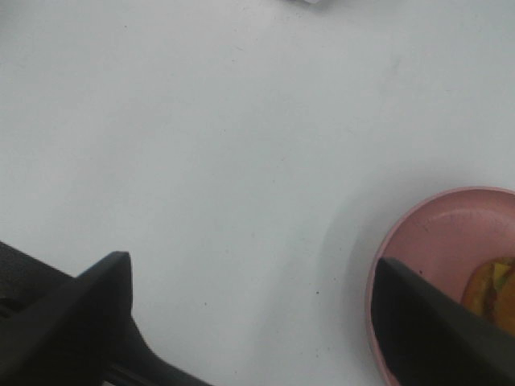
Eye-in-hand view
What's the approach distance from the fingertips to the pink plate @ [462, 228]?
approx. 19.4cm
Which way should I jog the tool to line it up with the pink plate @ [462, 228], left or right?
right
